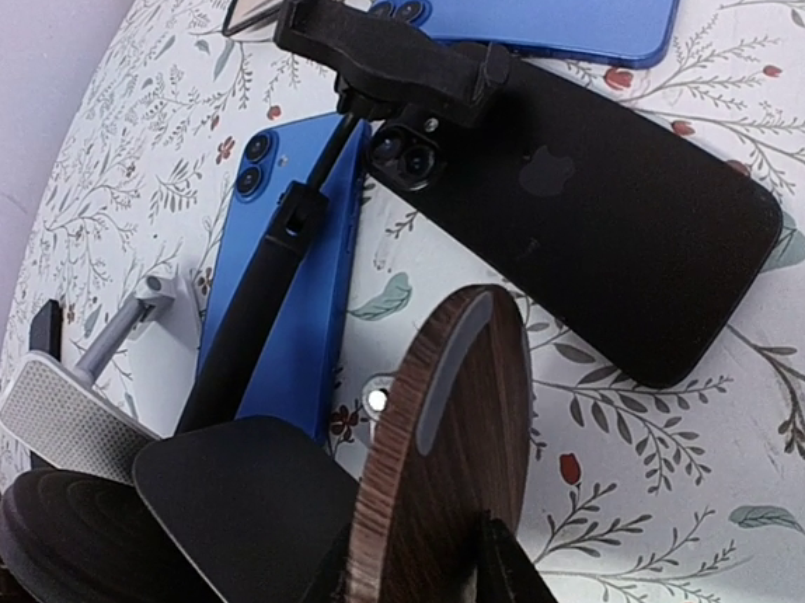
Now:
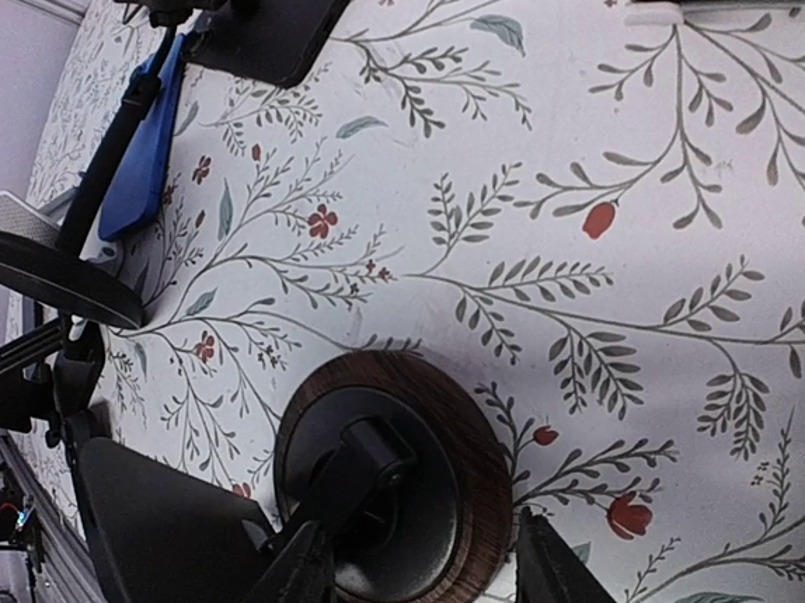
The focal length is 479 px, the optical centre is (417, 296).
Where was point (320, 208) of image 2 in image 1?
out of view
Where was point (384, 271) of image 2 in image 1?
out of view
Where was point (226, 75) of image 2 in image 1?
[480, 259]
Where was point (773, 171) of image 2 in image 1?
out of view
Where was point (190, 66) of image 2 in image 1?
[380, 187]
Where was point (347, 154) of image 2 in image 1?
[742, 551]
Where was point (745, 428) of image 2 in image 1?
out of view
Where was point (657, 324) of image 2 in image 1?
out of view
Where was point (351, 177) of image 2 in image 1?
[741, 584]
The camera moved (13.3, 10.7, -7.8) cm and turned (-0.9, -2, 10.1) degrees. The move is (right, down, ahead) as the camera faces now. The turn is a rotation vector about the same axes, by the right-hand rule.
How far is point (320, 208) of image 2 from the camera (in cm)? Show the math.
Match in image 1: out of view, so can't triangulate
Estimated depth ~ 17.9 cm
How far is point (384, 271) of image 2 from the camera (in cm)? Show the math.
Match in image 1: out of view, so can't triangulate
Estimated depth ~ 15.8 cm
